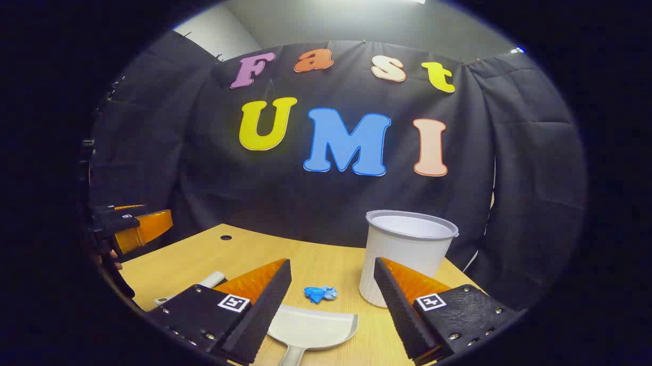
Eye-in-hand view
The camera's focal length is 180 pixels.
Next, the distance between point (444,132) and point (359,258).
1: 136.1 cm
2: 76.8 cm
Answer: 2
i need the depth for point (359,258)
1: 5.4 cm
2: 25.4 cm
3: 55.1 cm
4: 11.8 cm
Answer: 3
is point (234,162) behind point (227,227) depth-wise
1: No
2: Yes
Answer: 2
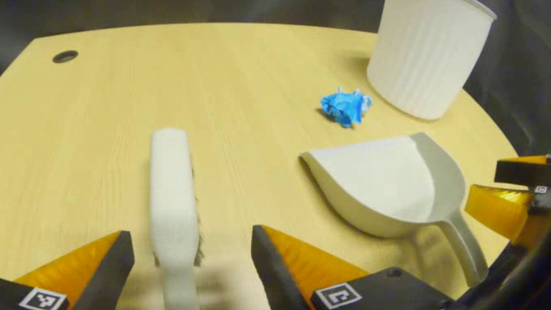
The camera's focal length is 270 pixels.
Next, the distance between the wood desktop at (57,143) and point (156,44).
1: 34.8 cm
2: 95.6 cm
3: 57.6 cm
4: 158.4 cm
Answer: 1
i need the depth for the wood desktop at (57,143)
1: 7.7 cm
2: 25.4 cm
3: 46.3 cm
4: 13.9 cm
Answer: 2
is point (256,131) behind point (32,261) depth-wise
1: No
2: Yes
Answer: 2
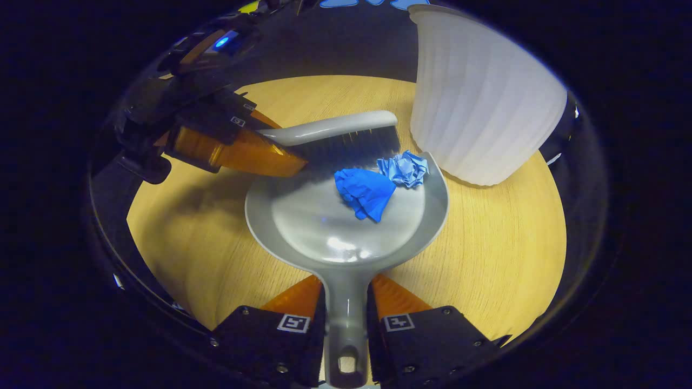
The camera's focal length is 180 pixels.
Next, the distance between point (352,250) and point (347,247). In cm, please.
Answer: 0.6 cm
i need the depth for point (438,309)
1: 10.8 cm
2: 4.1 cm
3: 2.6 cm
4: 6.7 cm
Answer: 4
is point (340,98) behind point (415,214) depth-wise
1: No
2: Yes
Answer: 2
